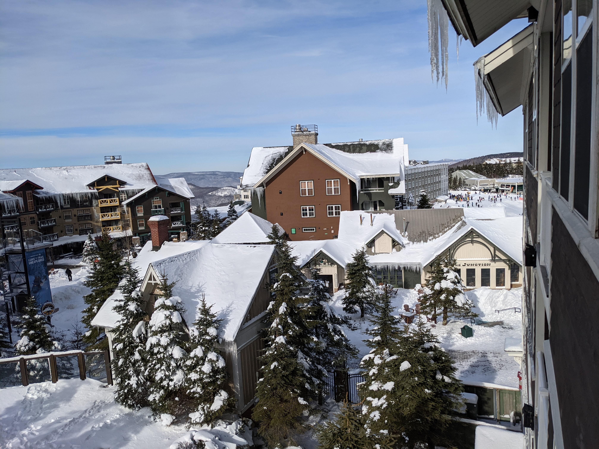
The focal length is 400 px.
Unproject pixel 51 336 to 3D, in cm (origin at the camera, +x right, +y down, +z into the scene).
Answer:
(-1090, 490, 1775)

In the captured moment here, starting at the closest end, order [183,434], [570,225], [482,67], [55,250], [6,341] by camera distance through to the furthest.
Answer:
[570,225] → [482,67] → [183,434] → [6,341] → [55,250]

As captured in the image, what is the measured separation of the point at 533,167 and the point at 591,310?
5722mm

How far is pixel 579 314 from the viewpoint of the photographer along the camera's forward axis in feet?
5.81

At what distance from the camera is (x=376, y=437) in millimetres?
7812

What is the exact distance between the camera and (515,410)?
11.5 m

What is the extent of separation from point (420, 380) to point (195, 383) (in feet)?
20.2

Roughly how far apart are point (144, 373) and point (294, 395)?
457cm

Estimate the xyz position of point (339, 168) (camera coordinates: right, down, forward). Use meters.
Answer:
(3.41, -4.79, 34.75)

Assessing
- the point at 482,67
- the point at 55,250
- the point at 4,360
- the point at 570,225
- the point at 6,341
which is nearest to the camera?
the point at 570,225

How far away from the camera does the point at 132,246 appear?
47875mm

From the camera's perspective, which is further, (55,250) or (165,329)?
(55,250)

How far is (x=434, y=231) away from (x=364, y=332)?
15233 mm

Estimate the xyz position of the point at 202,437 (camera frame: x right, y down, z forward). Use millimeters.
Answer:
(-2418, 5288, 10031)

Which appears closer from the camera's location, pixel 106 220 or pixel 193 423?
pixel 193 423

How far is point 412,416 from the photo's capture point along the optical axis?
30.8ft

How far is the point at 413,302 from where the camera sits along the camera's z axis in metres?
24.1

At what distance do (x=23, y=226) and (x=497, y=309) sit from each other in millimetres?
43929

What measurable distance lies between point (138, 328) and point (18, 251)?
59.8 ft

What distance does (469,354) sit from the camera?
56.3 feet

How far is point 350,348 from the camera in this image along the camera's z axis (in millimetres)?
15711

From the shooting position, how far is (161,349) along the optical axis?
38.4 ft

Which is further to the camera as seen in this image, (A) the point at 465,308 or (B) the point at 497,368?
(A) the point at 465,308
